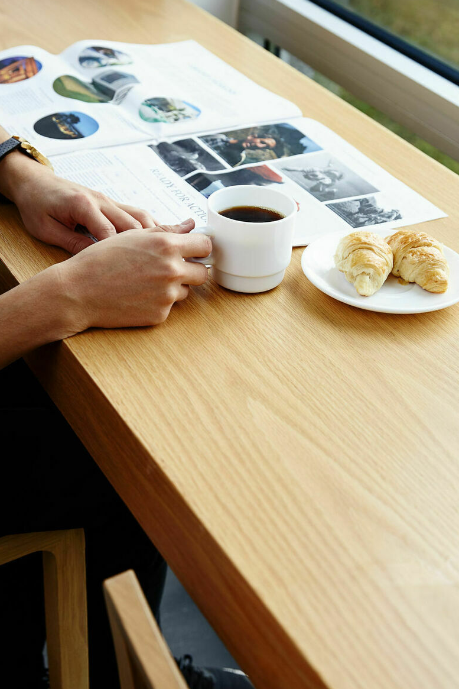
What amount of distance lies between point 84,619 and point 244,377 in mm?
385

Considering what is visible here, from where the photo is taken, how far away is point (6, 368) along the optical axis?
3.80 ft

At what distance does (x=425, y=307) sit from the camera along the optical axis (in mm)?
901

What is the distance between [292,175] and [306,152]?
0.23ft

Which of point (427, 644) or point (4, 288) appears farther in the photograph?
point (4, 288)

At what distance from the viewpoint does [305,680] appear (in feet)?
1.89

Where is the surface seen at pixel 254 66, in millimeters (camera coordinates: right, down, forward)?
(38, -423, 1449)

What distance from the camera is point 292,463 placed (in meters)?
0.72

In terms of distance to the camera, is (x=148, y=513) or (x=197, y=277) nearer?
(x=148, y=513)

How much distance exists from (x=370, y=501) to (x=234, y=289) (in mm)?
314

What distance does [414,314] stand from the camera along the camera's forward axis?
3.01 feet

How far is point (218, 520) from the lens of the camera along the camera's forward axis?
0.67m

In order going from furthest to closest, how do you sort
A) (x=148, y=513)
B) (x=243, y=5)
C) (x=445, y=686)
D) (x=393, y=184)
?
(x=243, y=5), (x=393, y=184), (x=148, y=513), (x=445, y=686)

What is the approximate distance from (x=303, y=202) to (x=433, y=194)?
162mm

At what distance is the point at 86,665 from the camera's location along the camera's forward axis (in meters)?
1.06

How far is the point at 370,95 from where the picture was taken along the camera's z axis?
5.25 ft

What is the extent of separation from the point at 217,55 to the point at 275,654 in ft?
3.56

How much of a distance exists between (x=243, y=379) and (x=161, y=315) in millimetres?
113

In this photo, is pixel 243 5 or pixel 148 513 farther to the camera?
pixel 243 5

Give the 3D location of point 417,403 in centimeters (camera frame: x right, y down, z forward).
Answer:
(15, 5, 79)

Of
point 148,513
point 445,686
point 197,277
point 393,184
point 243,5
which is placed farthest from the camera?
point 243,5

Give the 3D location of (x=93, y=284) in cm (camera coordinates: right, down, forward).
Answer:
(-12, -5, 86)

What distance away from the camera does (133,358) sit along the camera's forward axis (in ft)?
2.74
